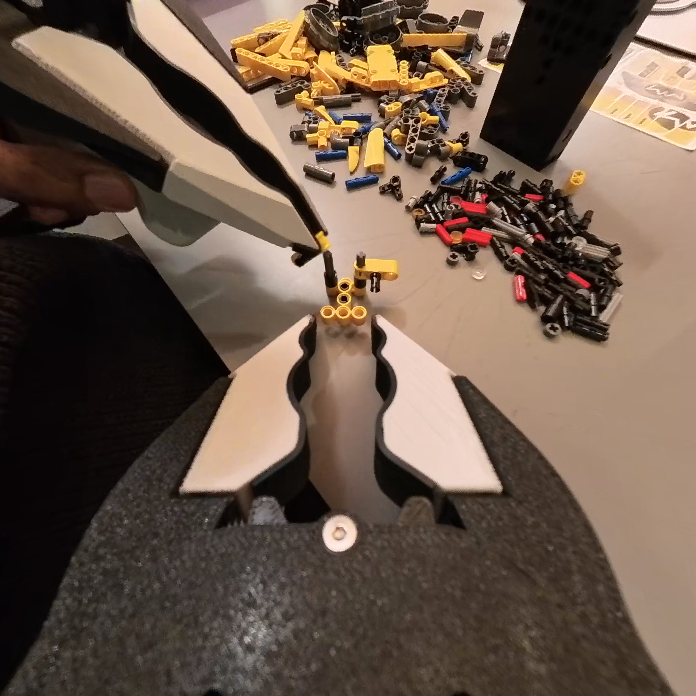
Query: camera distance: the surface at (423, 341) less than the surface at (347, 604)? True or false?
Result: false
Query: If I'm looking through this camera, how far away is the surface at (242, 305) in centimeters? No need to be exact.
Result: 17 cm
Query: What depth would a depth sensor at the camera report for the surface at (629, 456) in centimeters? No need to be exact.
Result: 13 cm
